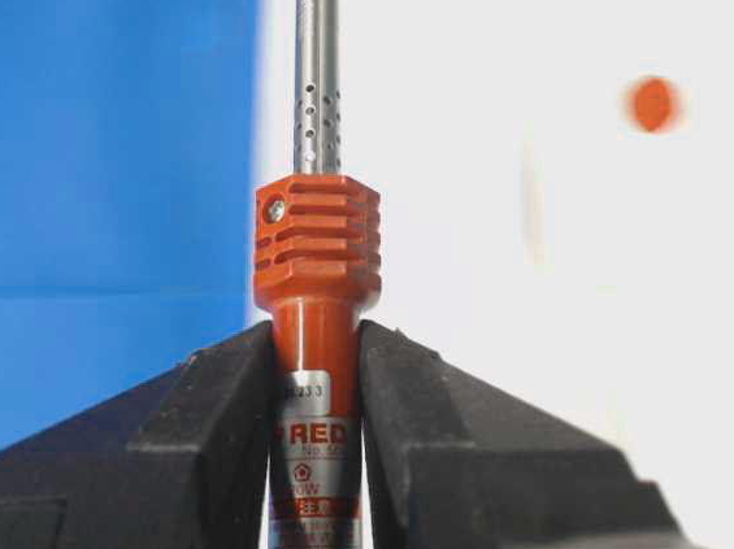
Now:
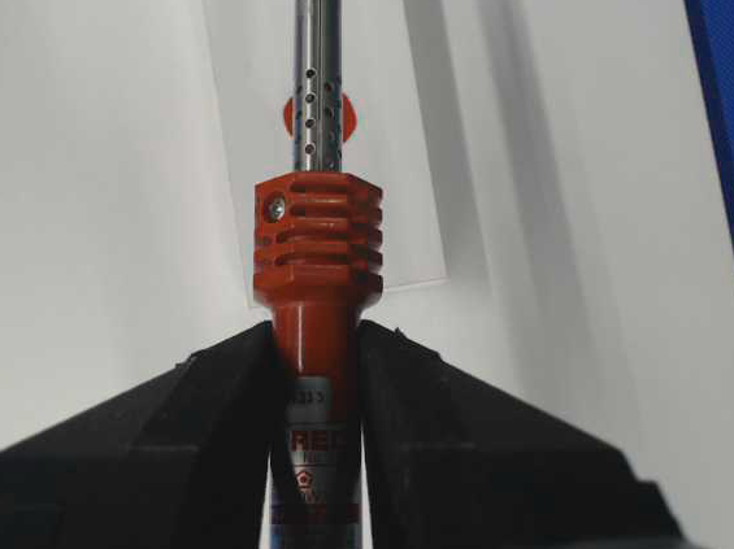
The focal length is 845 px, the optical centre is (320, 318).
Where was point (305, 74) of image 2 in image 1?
moved
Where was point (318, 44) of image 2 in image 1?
moved
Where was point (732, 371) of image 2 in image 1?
out of view
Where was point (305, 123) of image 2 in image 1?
moved
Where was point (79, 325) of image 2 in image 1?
hidden
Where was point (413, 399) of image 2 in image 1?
on the gripper
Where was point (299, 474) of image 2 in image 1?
moved
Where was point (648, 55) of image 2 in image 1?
out of view
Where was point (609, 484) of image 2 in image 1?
on the gripper
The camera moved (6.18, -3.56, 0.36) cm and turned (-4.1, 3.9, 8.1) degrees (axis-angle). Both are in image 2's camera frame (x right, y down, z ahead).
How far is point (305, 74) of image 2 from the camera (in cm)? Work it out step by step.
Same point in image 1: it moved, so can't triangulate
Depth by eye ~ 15.6 cm
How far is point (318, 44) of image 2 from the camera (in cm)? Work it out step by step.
Same point in image 1: it moved, so can't triangulate
Depth by eye ~ 15.6 cm
